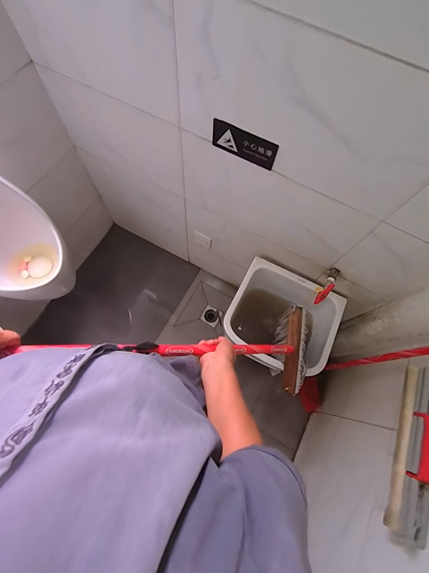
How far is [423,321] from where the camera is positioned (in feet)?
2.401

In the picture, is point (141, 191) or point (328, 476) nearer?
point (328, 476)

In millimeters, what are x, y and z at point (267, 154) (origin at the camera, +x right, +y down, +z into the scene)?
(133, -328, 656)

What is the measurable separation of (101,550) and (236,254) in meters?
1.030

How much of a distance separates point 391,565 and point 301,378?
1.357ft

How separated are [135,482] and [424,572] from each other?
27.41 inches

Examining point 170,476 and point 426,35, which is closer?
point 170,476

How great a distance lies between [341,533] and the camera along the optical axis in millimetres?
738

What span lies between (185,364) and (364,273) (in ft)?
2.116

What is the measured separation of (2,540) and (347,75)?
705 millimetres

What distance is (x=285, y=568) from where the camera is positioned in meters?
0.172

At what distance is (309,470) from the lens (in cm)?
102.3

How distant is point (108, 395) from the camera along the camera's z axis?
258 mm

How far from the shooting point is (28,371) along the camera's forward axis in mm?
271

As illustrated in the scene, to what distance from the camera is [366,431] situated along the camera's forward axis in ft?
2.805

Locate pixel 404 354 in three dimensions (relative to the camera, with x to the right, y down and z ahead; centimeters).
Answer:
(55.3, 19.7, 76.4)

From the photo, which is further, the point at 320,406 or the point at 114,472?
the point at 320,406

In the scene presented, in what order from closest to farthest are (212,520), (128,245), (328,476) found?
(212,520)
(328,476)
(128,245)

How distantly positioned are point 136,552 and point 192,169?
89.2 cm

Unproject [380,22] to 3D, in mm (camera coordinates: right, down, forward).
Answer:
(300, -477, 475)

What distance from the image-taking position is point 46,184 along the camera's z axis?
95.8 centimetres

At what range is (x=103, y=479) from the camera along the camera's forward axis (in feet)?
0.607

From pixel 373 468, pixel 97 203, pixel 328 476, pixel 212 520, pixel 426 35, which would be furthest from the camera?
pixel 97 203
